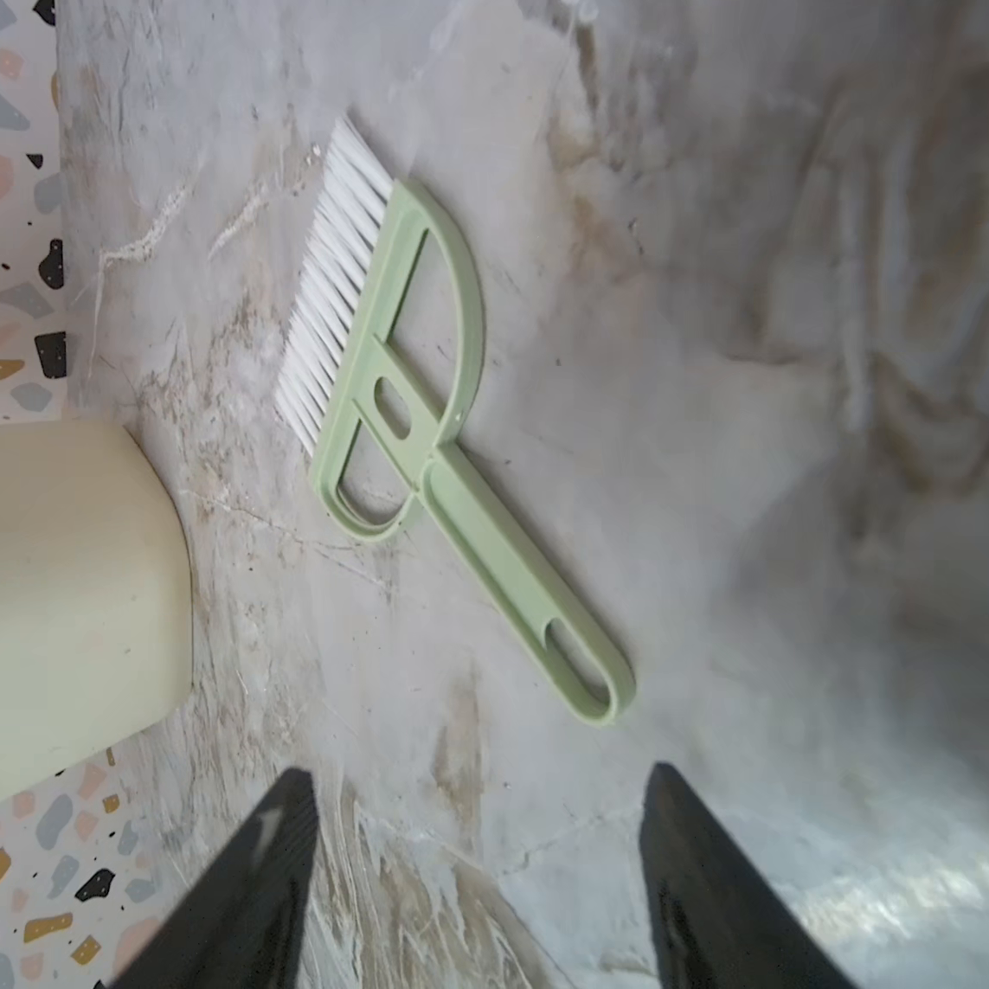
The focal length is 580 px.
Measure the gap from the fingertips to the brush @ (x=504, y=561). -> about 66 millimeters
